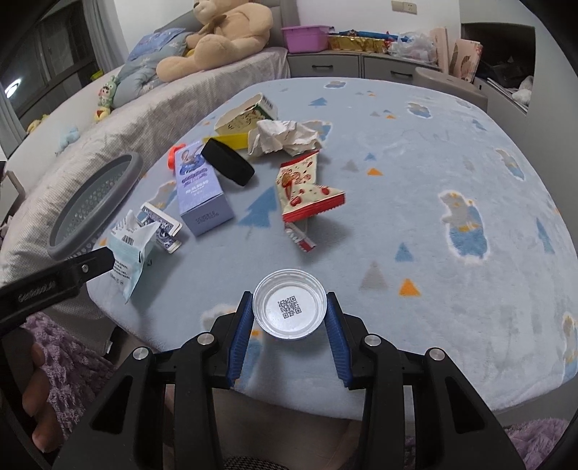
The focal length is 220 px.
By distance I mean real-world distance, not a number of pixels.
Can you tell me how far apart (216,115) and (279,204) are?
343mm

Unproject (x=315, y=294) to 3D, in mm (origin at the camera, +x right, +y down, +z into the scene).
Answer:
(15, 30, 124)

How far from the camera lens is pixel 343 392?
10.8 centimetres

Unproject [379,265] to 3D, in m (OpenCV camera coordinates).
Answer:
(0.066, 0.017, 0.154)

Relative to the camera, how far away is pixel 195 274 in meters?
0.172

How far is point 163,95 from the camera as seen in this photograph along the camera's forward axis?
1.808ft

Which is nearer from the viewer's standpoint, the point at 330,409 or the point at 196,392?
the point at 196,392

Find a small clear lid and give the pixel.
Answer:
(289, 307)

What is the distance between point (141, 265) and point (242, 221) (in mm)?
101

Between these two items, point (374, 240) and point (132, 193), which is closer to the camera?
point (374, 240)

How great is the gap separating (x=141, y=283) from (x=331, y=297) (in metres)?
0.175

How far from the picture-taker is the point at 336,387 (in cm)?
11.0

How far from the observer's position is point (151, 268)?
0.602 feet

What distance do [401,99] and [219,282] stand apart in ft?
1.585

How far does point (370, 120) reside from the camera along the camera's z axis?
0.966 ft

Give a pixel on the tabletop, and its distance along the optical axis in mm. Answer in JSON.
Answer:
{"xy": [452, 152], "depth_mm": 230}

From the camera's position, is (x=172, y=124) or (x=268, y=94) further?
(x=172, y=124)

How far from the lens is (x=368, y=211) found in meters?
0.186

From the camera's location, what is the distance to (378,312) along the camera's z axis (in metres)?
0.134
